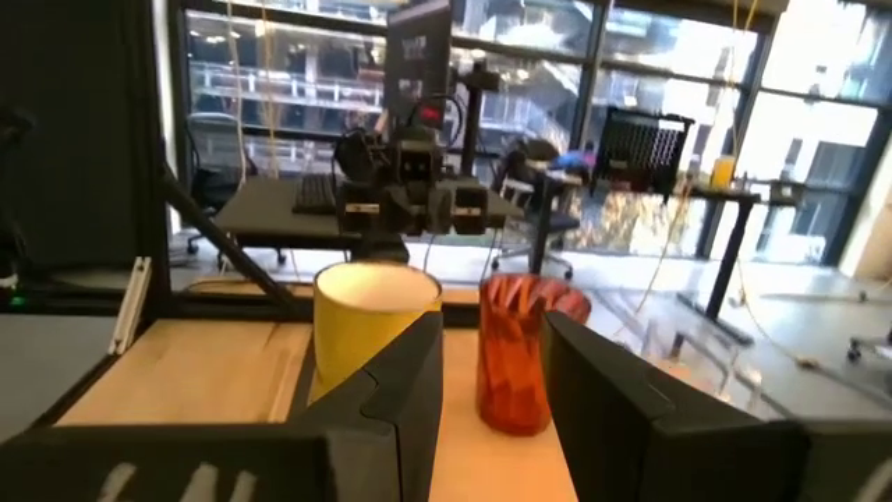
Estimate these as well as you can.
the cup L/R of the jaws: right
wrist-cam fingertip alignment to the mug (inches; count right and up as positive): -3, -4
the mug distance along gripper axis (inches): 6
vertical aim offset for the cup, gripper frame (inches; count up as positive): -5
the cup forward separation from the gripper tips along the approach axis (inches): 8
